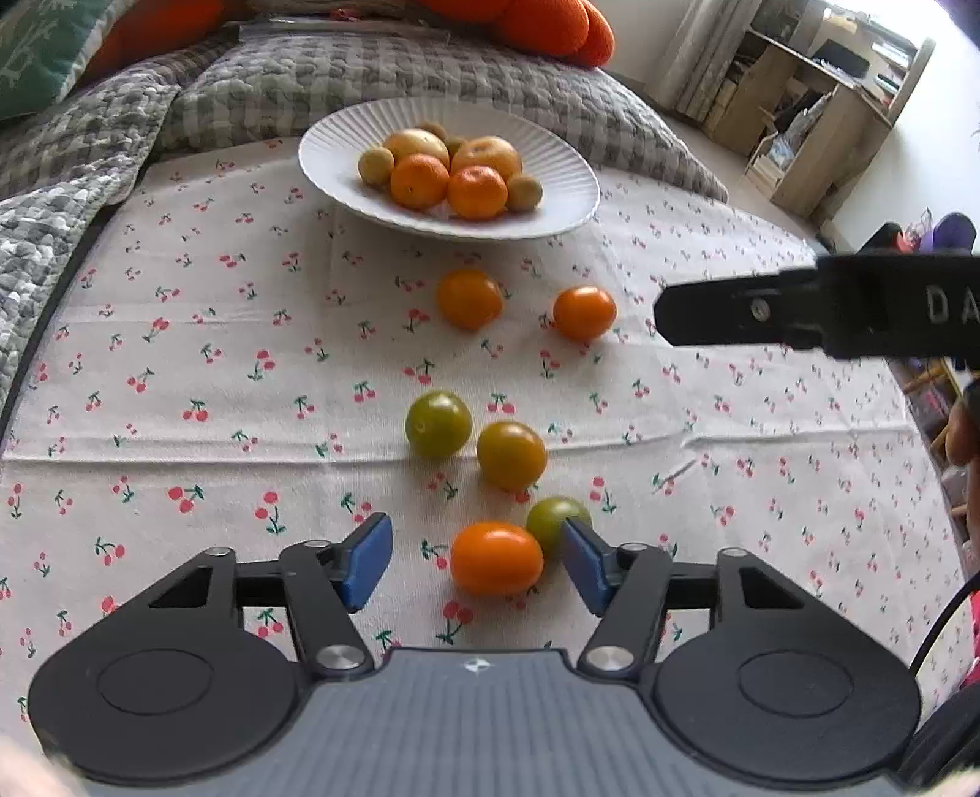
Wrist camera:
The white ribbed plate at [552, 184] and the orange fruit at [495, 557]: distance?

approx. 0.271 m

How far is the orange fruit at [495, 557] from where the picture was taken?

approx. 0.163 m

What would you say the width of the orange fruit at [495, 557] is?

approx. 0.036 m

